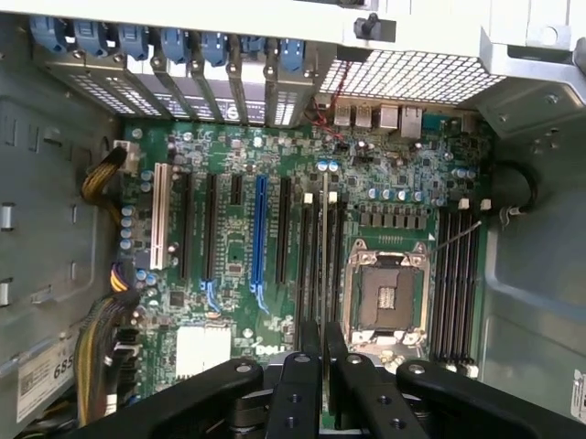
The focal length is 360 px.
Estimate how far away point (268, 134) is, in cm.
30.9
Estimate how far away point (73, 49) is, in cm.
18.8
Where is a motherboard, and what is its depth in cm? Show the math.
Pixel: (259, 230)
Endpoints: (121, 259), (436, 246)
Size in the image = √((436 - 121)² + (259 - 246)²) = 315 px
True size ≈ 27.4 cm
Depth = focal length × true size / size in the image = 360 × 27.4 / 315 = 31.3 cm
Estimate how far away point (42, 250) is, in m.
0.208
